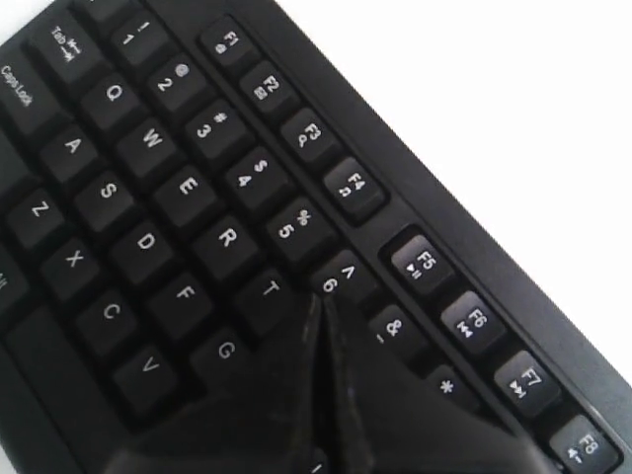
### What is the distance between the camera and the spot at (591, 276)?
approximately 148 mm

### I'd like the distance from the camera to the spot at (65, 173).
approximately 143 mm

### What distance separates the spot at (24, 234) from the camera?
approximately 142 mm

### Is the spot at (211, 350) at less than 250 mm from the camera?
yes

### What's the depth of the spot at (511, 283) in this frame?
approximately 128 mm

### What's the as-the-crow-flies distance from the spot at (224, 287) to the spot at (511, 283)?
approximately 76 mm

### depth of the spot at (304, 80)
approximately 143 mm

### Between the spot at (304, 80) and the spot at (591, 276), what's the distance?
approximately 104 mm

